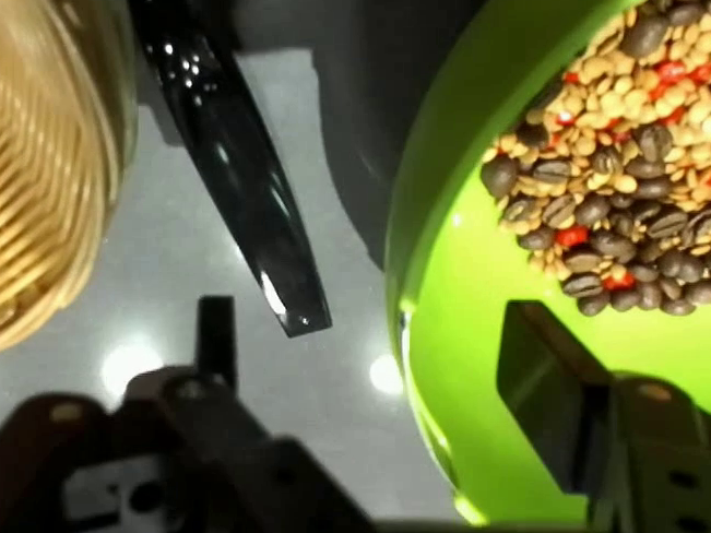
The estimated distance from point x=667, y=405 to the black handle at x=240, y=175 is 0.136 metres.
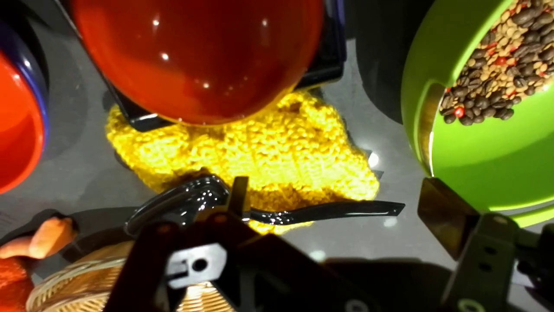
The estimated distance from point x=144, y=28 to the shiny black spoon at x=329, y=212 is 0.204 metres.
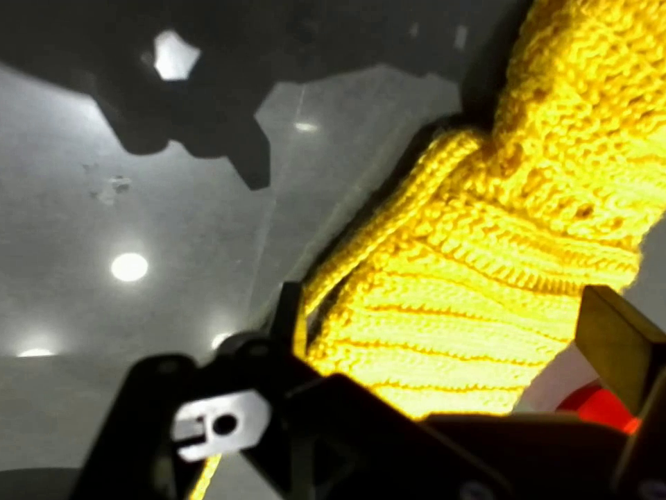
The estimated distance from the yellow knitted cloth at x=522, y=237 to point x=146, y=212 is 0.155 metres.
